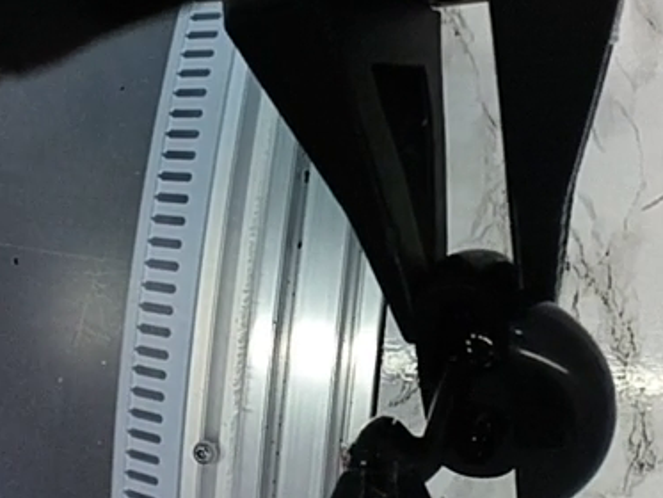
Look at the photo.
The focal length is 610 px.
Prompt: What depth does the camera see the spot at pixel x=336, y=136 at?
Response: 4.1 inches

Prompt: What depth does the camera see the spot at pixel x=415, y=449 at?
Response: 4.0 inches

Prompt: What depth does the camera see the spot at pixel x=589, y=347 at?
Response: 3.9 inches

